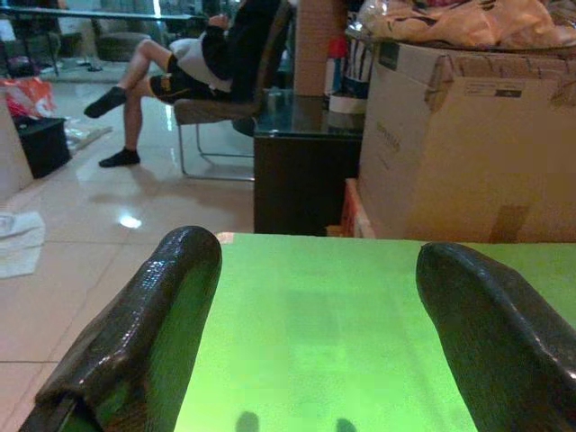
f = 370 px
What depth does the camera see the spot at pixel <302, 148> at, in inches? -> 35.1 in
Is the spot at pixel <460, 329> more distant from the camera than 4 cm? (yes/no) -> Yes
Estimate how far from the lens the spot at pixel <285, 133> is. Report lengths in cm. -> 88.9 cm
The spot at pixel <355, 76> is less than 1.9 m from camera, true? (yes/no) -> Yes
